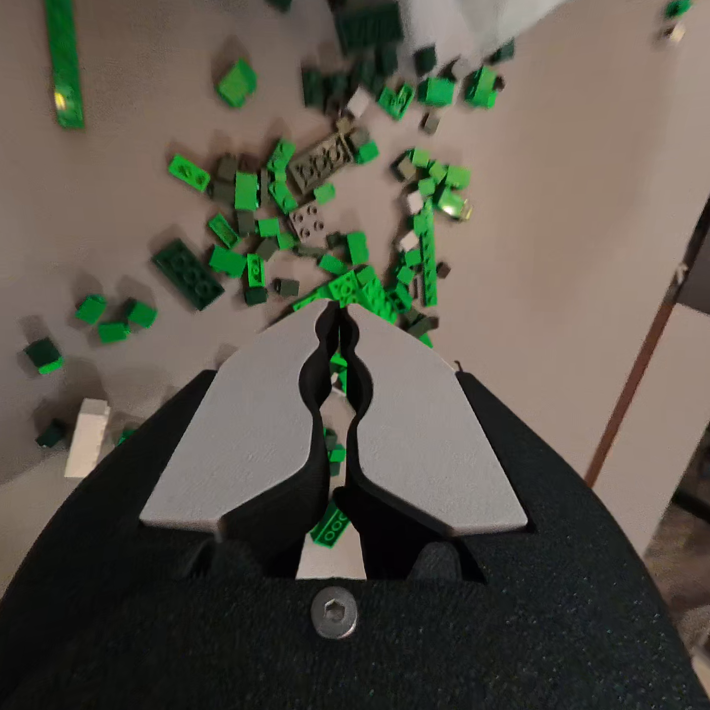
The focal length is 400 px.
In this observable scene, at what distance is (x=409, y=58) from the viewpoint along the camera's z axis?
0.645ft

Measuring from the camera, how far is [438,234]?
238mm

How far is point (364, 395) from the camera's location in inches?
3.63

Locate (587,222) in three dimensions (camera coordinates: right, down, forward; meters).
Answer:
(0.163, -0.096, 0.286)

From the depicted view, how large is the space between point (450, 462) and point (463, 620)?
28mm

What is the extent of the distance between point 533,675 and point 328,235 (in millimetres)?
192

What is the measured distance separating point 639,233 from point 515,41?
17.9 centimetres

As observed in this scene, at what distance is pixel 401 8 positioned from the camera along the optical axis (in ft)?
0.613

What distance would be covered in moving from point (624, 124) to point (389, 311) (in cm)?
21.0

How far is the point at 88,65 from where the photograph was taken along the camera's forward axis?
0.145 metres

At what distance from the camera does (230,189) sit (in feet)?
0.574

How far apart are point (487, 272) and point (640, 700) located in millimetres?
242

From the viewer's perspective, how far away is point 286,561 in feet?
0.874

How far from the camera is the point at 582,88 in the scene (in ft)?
0.810

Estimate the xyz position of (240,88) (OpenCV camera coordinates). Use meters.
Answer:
(-0.050, -0.115, 0.163)

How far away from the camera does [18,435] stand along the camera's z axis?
0.584 ft

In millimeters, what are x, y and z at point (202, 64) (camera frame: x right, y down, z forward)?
(-65, -124, 160)
